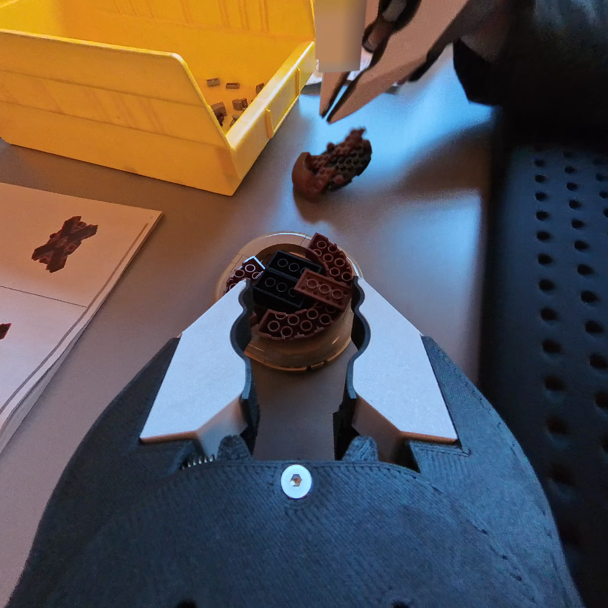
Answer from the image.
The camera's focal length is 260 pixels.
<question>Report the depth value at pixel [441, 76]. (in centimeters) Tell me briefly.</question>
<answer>Pixel [441, 76] has a depth from the camera of 33.3 centimeters.</answer>
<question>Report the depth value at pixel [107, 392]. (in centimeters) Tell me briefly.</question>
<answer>Pixel [107, 392] has a depth from the camera of 15.5 centimeters.</answer>
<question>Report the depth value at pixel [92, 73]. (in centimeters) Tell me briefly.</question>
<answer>Pixel [92, 73] has a depth from the camera of 16.2 centimeters.</answer>
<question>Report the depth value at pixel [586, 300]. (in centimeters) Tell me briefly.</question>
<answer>Pixel [586, 300] has a depth from the camera of 16.2 centimeters.</answer>
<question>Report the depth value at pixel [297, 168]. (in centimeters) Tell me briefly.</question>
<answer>Pixel [297, 168] has a depth from the camera of 22.2 centimeters.</answer>
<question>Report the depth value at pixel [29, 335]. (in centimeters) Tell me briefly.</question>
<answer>Pixel [29, 335] has a depth from the camera of 16.9 centimeters.</answer>
